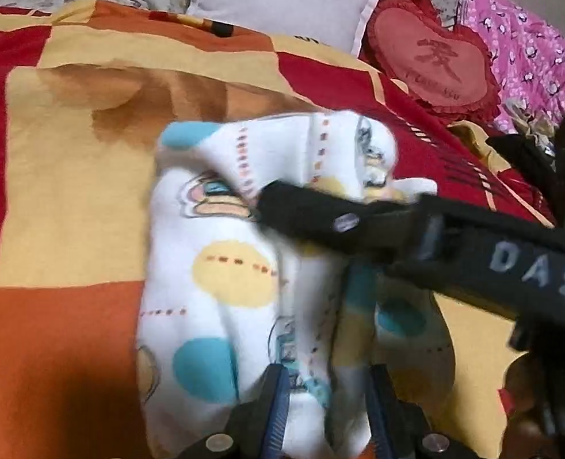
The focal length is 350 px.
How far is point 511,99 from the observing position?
0.872m

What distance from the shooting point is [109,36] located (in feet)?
0.923

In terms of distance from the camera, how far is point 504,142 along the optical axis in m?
0.659

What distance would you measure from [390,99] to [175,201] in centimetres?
35.9

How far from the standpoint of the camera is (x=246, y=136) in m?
0.139

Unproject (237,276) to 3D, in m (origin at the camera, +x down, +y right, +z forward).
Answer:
(0.016, -0.016, 0.121)

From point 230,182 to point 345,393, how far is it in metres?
0.088

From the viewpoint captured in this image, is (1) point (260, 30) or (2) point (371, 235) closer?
(2) point (371, 235)

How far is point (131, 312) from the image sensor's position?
6.34 inches

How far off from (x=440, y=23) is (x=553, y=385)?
0.992 m

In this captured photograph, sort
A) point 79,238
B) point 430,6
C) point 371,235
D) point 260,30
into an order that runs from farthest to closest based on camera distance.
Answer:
point 430,6 > point 260,30 > point 79,238 > point 371,235

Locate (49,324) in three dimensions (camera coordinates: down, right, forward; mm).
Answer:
(41, -117, 143)

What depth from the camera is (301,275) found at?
0.123 m

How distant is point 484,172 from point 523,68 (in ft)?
3.274

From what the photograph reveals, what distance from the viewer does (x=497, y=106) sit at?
79.0 centimetres

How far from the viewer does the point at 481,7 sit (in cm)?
77.5

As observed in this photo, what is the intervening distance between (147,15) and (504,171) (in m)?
0.674

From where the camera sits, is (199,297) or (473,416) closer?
(199,297)

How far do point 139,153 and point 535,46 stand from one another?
131.7 cm

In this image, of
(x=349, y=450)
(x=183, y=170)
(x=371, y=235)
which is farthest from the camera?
(x=183, y=170)

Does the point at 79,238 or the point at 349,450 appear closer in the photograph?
the point at 349,450

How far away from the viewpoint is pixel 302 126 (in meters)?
0.134

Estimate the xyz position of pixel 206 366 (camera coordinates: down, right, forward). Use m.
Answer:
(0.044, -0.026, 0.109)
